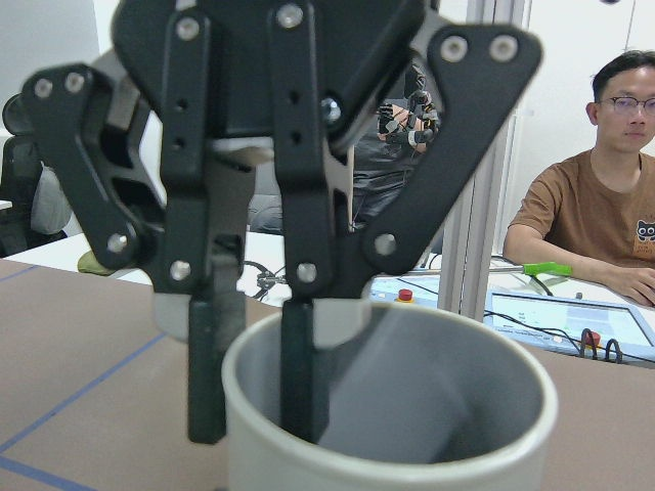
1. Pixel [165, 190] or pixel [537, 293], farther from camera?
Pixel [537, 293].
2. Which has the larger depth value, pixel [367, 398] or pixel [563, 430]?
Pixel [563, 430].
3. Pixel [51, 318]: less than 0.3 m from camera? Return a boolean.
False
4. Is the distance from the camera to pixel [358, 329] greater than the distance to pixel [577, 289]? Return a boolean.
False
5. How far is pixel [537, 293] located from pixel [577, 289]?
0.113 m.
